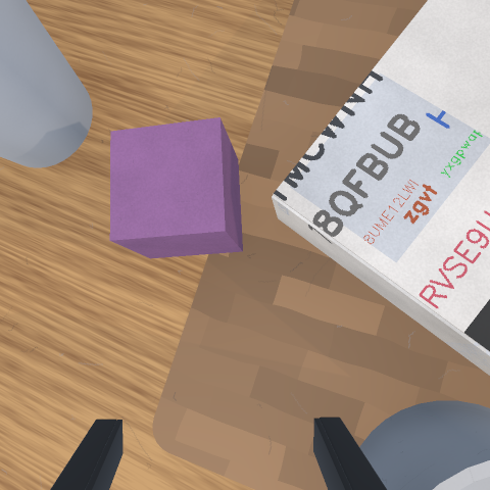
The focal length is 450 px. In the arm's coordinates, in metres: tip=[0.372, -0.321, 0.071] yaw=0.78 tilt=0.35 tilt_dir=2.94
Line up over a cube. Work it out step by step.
Cube: at (175, 190)
Where the gripper would land: (250, 399)
Offset right in the picture ≈ -0.020 m
Offset up in the picture ≈ 0.076 m
Picture right, in the arm's axes = (cos(yaw), sin(yaw)) = (cos(0.78), sin(0.78)) = (0.711, 0.703)
Picture up, in the arm's axes = (-sin(yaw), cos(yaw)) = (-0.703, 0.711)
Move = offset right × picture right + offset up × picture up = -0.020 × (0.711, 0.703) + 0.076 × (-0.703, 0.711) = (-0.068, 0.040) m
Goal = tip + move = (0.372, -0.321) + (-0.068, 0.040) = (0.304, -0.281) m
Distance to move = √((-0.068)² + 0.040²) = 0.079 m
Already lined up (within 0.02 m)? 0.079 ≥ 0.02, so no
